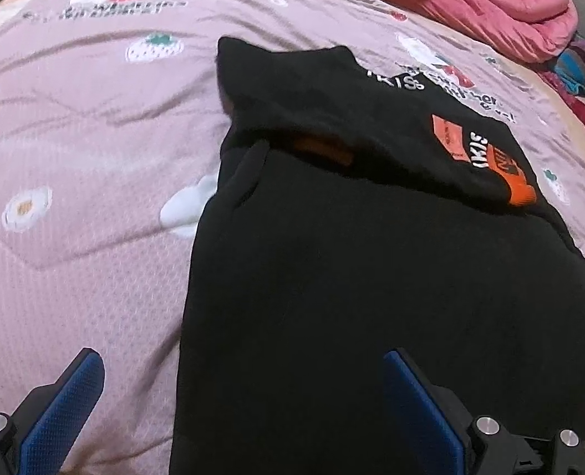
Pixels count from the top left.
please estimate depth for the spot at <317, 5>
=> 51.4 centimetres
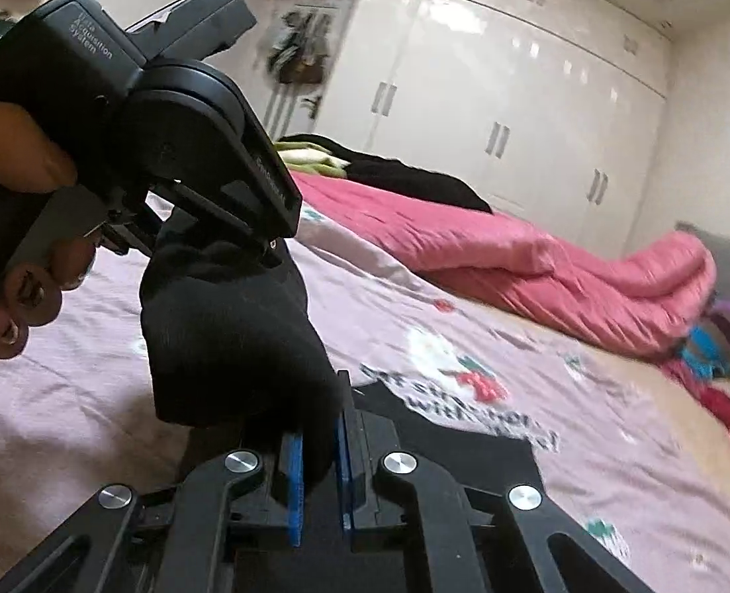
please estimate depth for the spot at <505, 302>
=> 96.1 centimetres
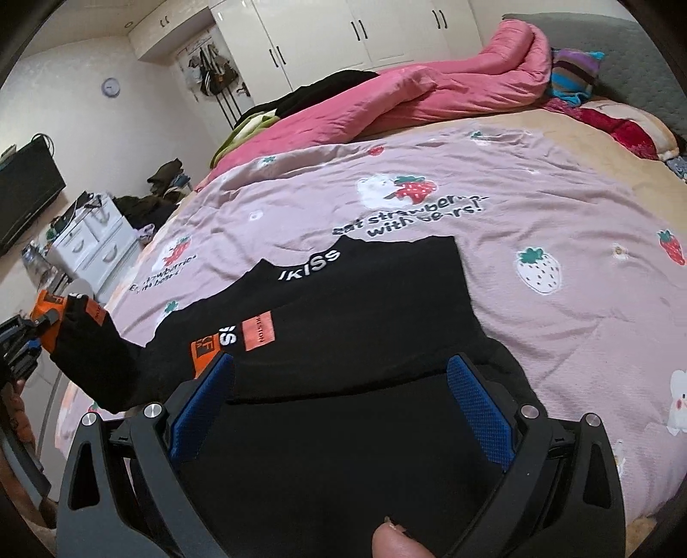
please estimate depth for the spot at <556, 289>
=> 21.6 centimetres
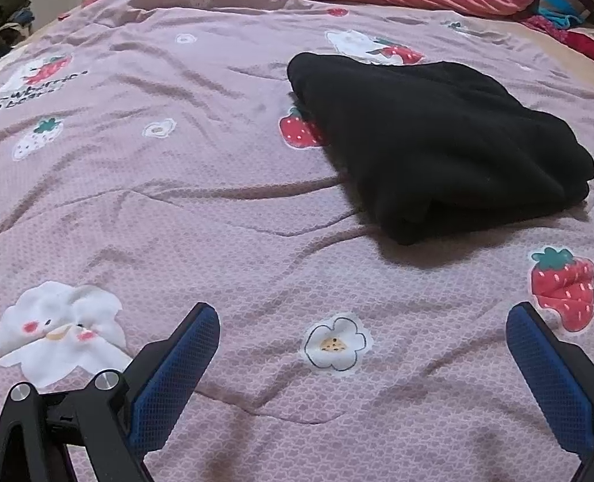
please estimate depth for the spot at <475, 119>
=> 21.2 centimetres
